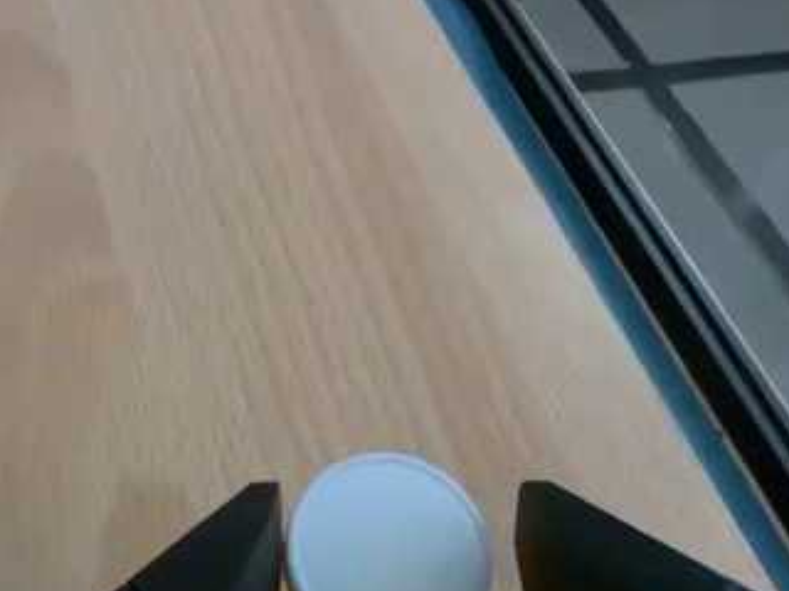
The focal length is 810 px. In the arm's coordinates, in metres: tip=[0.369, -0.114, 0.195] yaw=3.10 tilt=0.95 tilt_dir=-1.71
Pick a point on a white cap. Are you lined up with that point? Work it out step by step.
White cap: pixel (388, 562)
Spot straight below the gripper: (420, 521)
Offset right in the picture ≈ -0.006 m
Offset up in the picture ≈ -0.009 m
Picture right, in the arm's axes = (cos(yaw), sin(yaw)) = (cos(3.10), sin(3.10)) = (-0.999, 0.042)
Picture up, in the arm's axes = (-sin(yaw), cos(yaw)) = (-0.042, -0.999)
Move = offset right × picture right + offset up × picture up = -0.006 × (-0.999, 0.042) + (-0.009) × (-0.042, -0.999) = (0.006, 0.009) m
New position = tip + move = (0.369, -0.114) + (0.006, 0.009) = (0.375, -0.105) m
Distance to move = √(0.006² + 0.009²) = 0.011 m
Lined up (within 0.02 m)? 0.011 < 0.02, so yes
